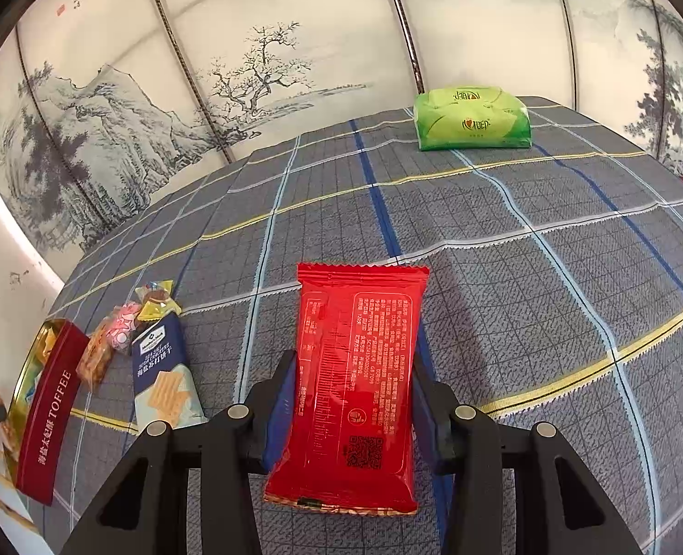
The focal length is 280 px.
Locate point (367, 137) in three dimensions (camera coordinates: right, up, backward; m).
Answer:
(0.037, 0.205, -0.376)

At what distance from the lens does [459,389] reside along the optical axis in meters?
0.116

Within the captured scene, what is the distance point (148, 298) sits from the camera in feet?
0.687

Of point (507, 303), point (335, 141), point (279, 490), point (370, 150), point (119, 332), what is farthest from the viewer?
point (335, 141)

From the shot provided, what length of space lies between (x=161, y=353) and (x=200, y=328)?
3.9 cm

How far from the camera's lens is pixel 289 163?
389 millimetres

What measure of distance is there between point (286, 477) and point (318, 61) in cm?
67.5

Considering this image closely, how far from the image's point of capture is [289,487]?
0.280 ft

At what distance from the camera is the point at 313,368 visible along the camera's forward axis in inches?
4.26

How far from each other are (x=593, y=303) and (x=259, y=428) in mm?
177

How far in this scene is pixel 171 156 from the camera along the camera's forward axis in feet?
1.973

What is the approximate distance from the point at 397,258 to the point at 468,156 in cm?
17.2

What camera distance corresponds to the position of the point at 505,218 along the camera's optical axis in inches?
7.19

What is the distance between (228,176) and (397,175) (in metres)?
0.328

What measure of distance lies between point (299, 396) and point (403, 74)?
654mm

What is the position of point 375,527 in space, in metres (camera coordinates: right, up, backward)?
(0.013, -0.103, -0.082)

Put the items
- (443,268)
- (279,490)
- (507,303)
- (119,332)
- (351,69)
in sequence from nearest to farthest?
(279,490) → (507,303) → (443,268) → (119,332) → (351,69)

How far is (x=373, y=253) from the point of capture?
0.198 metres

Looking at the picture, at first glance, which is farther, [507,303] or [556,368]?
[507,303]

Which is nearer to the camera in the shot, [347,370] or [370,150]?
[347,370]

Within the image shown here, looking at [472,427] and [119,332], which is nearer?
[472,427]

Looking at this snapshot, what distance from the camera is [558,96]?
47.6cm

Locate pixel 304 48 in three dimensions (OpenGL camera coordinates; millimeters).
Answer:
(-85, 495, -457)
